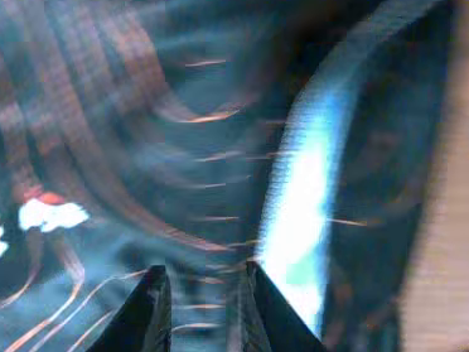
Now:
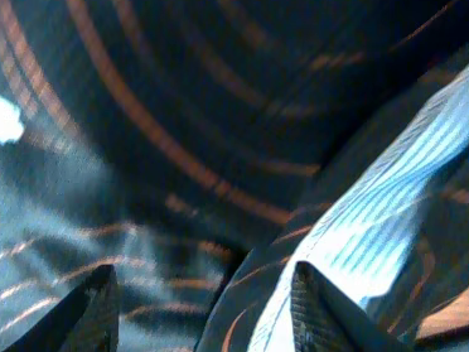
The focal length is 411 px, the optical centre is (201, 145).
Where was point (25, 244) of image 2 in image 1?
[108, 284]
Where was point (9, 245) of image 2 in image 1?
[100, 286]
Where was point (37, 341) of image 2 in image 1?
on the gripper
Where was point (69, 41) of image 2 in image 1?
[105, 168]
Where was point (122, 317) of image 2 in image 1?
[179, 337]
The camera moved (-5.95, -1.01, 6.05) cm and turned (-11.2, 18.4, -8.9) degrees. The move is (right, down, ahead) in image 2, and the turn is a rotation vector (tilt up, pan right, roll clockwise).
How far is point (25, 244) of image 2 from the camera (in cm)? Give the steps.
In image 1: (108, 284)
Lens distortion: small
Without the rotation = (108, 284) rotated by (11.2, -18.4, 8.9) degrees = (-56, 184)
Parallax in x = -56 − 25 = -81 px
Pixels from centre = -56 − 201 = -257 px
Depth = (focal length × move right − pixels from centre × move ahead) ÷ parallax = (411 × (-5.95) − (-257) × 6.05) ÷ (-81) = (-2445.45 − (-1554.85)) ÷ (-81) = -890.6 ÷ (-81) = 11.0 cm
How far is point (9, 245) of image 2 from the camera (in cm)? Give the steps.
In image 1: (100, 286)
Lens distortion: small
Without the rotation = (100, 286) rotated by (11.2, -18.4, 8.9) degrees = (-67, 185)
Parallax in x = -67 − 9 = -76 px
Pixels from centre = -67 − 201 = -268 px
Depth = (focal length × move right − pixels from centre × move ahead) ÷ parallax = (411 × (-5.95) − (-268) × 6.05) ÷ (-76) = (-2445.45 − (-1621.4)) ÷ (-76) = -824.05 ÷ (-76) = 10.8 cm
